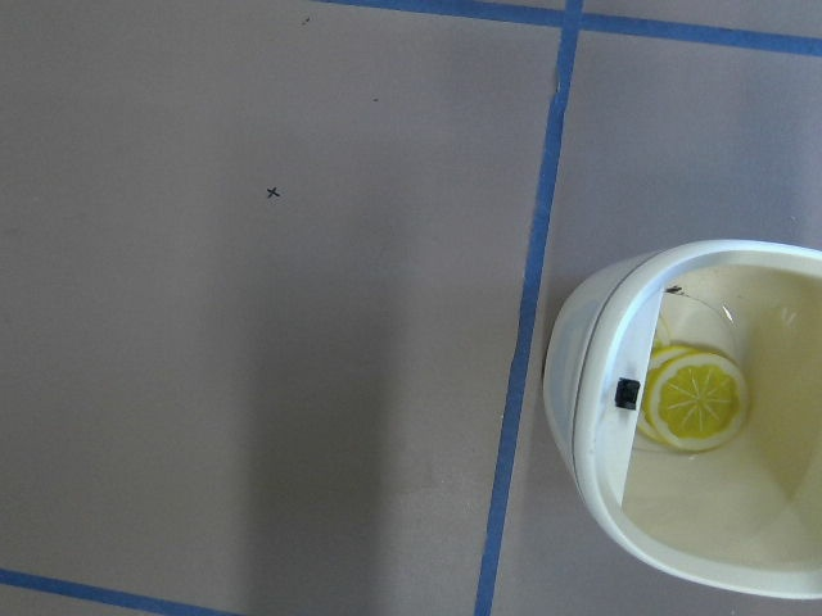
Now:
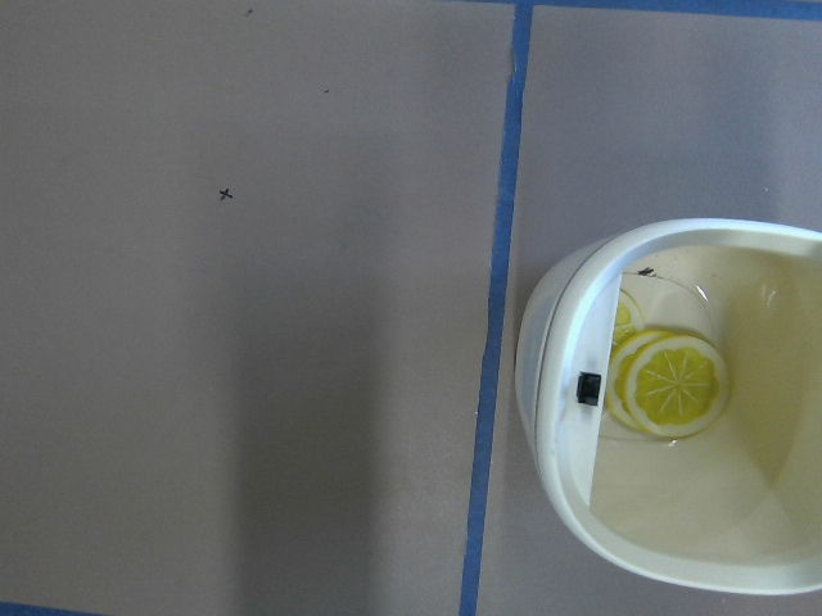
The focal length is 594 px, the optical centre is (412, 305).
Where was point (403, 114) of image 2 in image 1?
[449, 126]
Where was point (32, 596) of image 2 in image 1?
[59, 571]
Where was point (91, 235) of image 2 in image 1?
[141, 225]
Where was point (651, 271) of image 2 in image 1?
[679, 289]
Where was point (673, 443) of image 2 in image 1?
[693, 456]
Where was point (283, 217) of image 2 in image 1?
[327, 218]
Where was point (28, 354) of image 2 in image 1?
[72, 336]
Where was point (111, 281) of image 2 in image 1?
[157, 270]
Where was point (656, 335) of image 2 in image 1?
[681, 351]
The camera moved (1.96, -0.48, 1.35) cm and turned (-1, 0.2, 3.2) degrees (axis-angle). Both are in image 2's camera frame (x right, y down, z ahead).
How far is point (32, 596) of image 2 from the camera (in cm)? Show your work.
In image 1: (59, 571)
Lens distortion: small
With the camera's turn undone = (59, 571) rotated by (1, -0.2, -3.2) degrees = (74, 578)
Parallax in x = 74 - 32 = 42 px
Pixels from centre = 74 - 412 = -338 px
Depth = (focal length · move right - pixels from centre · move ahead) / parallax = (594 · 1.96 - (-338) · 1.35) / 42 = (1164.24 - (-456.3)) / 42 = 1620.54 / 42 = 38.6 cm
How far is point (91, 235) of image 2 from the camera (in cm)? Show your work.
In image 1: (141, 225)
Lens distortion: small
With the camera's turn undone = (141, 225) rotated by (1, -0.2, -3.2) degrees = (134, 230)
Parallax in x = 134 - 91 = 43 px
Pixels from centre = 134 - 412 = -278 px
Depth = (focal length · move right - pixels from centre · move ahead) / parallax = (594 · 1.96 - (-278) · 1.35) / 43 = (1164.24 - (-375.3)) / 43 = 1539.54 / 43 = 35.8 cm
